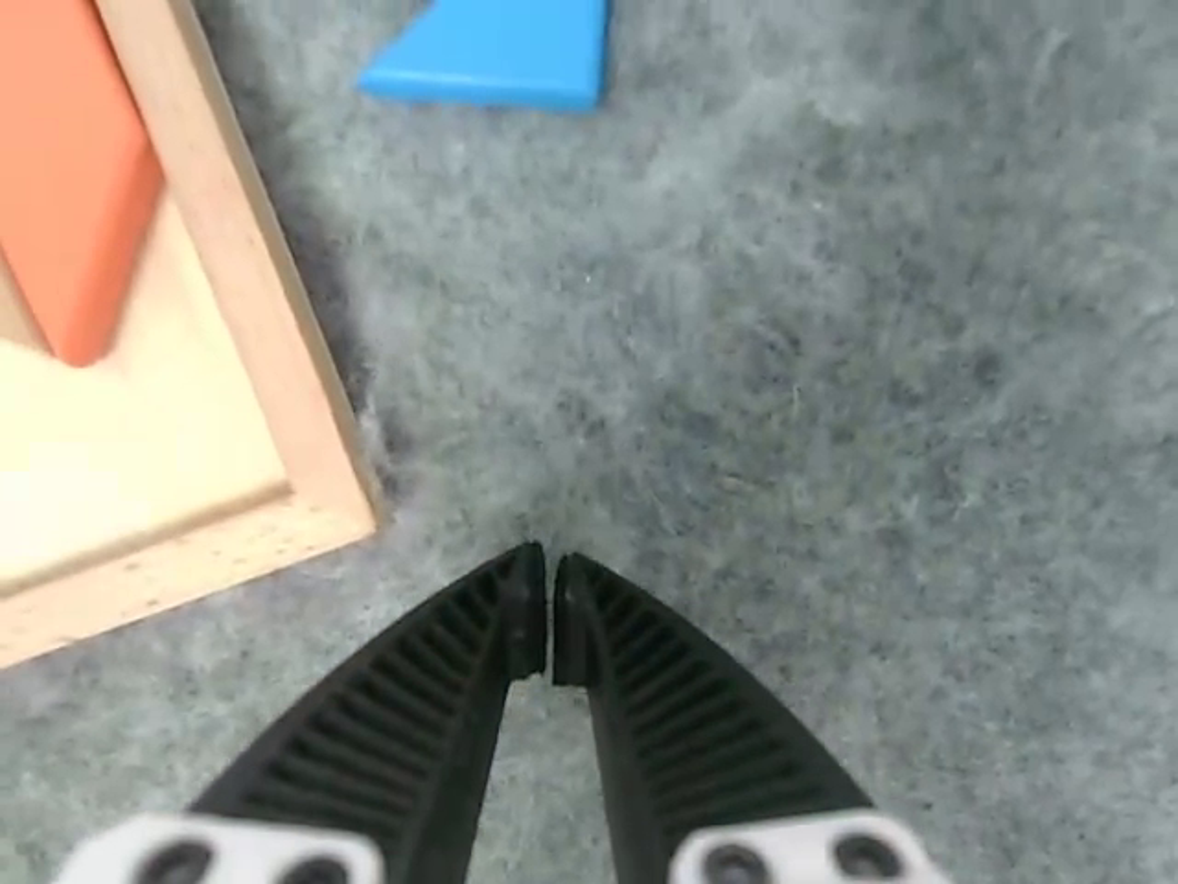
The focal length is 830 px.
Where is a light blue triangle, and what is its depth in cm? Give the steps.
Pixel: (508, 46)
Endpoints: (374, 56), (604, 56)
Apparent span = 604 - 374 = 230 px
True span ≈ 3.2 cm
Distance from the camera = focal length · true span / apparent span = 830 · 3.2 / 230 = 11.5 cm
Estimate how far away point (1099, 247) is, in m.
0.127
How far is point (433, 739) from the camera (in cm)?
8.8
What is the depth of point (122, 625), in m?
0.123
